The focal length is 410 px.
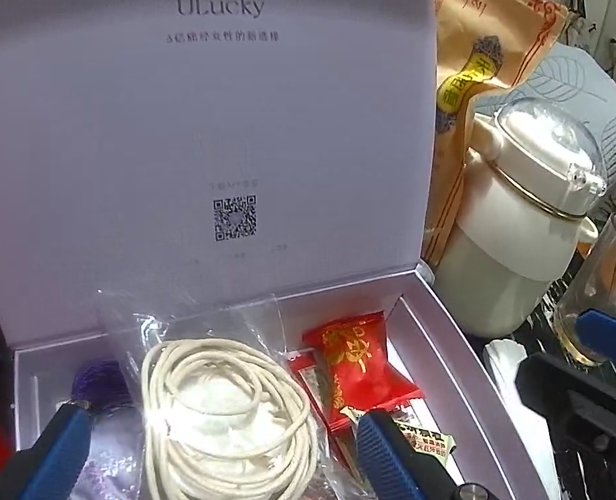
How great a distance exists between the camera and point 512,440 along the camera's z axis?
0.575ft

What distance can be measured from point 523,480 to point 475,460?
0.116 ft

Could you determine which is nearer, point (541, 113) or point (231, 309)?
point (231, 309)

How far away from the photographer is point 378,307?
0.796ft

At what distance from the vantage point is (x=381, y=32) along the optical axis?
0.17 meters

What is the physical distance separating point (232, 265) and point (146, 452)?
0.09 metres

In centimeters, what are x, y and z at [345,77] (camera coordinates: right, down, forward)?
(1.9, -7.6, 17.2)

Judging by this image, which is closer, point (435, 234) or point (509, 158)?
point (509, 158)

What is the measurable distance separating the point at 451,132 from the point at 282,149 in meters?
0.10

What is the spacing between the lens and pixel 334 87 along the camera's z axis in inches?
6.74

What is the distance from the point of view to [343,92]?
174mm

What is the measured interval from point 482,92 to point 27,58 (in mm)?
207

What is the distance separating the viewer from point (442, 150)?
221mm

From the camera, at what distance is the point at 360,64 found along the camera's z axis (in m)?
0.17

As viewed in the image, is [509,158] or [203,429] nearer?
[203,429]

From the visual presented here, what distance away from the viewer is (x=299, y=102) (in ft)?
0.55

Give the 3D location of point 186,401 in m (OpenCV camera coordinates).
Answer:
(-0.039, 0.050, 0.125)

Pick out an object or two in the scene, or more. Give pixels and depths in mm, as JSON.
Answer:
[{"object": "red snack packet", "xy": [356, 369], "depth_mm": 203}, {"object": "purple pouch", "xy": [108, 476], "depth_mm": 137}, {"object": "lilac box", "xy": [456, 343], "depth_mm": 213}]
